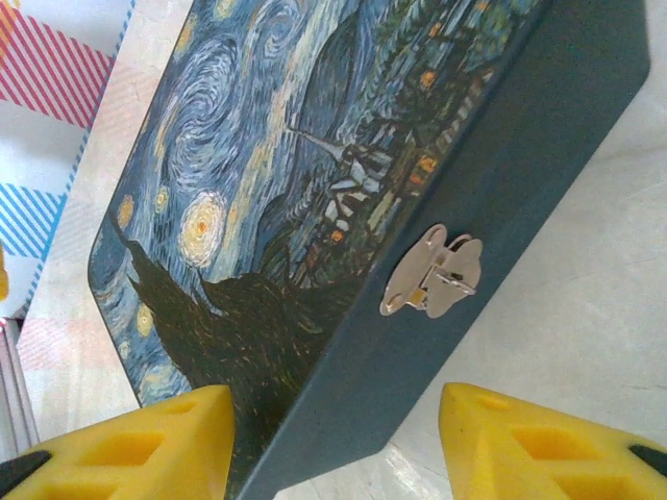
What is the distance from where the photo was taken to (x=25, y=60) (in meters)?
0.417

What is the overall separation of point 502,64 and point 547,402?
0.100 m

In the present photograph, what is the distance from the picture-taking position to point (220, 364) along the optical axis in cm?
10.6

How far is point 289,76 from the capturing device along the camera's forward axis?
0.107m

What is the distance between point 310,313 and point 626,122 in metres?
0.110

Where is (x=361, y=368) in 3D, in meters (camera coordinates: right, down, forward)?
(0.008, 0.029, 0.100)

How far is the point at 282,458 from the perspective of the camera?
0.327 feet

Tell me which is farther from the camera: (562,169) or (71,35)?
(71,35)

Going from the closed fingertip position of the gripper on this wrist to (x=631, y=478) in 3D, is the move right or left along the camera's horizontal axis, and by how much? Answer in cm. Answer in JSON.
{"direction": "right", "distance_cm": 4.0}

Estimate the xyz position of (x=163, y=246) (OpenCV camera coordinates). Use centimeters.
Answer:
(-5.5, -0.2, 13.5)

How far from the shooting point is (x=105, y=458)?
69mm

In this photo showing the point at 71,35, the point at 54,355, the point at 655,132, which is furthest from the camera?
the point at 71,35

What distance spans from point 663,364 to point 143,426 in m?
0.125

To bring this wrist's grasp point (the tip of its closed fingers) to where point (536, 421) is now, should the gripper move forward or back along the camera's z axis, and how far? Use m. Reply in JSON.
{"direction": "back", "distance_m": 0.022}

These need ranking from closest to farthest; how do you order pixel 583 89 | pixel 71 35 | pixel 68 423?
pixel 583 89 < pixel 68 423 < pixel 71 35

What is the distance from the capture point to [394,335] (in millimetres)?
104

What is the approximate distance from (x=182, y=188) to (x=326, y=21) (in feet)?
0.220

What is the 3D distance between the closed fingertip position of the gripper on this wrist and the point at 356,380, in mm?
12

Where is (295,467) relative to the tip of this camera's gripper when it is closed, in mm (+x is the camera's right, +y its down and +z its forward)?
(-10, 22, 15)

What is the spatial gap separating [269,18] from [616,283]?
4.93 inches

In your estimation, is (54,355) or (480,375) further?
(54,355)

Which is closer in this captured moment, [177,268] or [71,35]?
[177,268]

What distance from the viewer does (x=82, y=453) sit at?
6.4cm

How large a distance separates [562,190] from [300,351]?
9.4 centimetres

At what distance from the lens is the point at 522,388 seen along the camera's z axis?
0.417 feet

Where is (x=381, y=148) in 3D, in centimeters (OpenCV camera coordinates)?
(1.1, -2.1, 8.4)

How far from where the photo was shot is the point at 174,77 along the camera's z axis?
0.489 feet
